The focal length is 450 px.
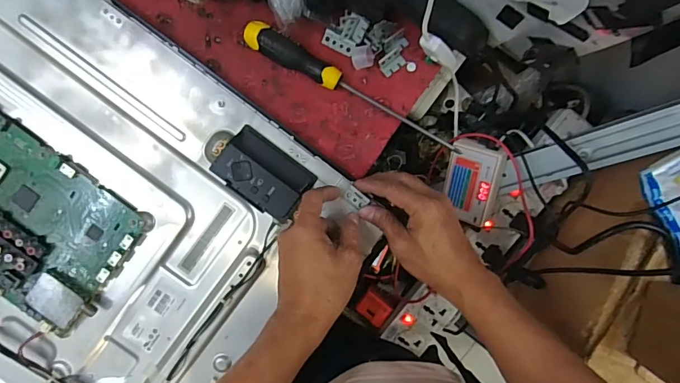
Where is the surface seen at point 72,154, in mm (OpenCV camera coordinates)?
(-274, -38, 461)

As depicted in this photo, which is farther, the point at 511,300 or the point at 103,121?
the point at 103,121

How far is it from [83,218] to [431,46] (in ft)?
1.251

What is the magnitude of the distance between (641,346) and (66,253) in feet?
1.891

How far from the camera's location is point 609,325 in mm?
430

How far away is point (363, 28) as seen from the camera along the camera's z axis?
1.460 feet

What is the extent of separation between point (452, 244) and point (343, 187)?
124 mm

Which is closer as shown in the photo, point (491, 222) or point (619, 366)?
point (619, 366)

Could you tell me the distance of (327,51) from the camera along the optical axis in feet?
1.529

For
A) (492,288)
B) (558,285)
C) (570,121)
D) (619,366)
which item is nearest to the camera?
(492,288)

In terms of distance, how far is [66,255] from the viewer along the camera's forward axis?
45.7 cm

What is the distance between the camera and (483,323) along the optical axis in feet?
1.292

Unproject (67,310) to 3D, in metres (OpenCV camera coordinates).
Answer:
(-0.273, 0.119, 0.449)

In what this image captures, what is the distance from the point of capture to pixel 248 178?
1.436 feet

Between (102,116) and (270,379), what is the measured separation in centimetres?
31.4

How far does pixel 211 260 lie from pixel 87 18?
270mm

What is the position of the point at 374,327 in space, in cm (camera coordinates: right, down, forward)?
(4.8, 18.7, 61.9)

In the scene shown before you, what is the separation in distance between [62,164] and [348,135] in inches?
11.31

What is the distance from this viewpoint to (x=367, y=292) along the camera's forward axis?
616 millimetres

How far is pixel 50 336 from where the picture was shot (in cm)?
47.4

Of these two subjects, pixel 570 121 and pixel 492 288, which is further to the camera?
pixel 570 121

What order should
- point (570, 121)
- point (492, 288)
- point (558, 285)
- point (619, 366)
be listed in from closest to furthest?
point (492, 288), point (619, 366), point (558, 285), point (570, 121)

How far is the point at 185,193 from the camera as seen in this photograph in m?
0.459
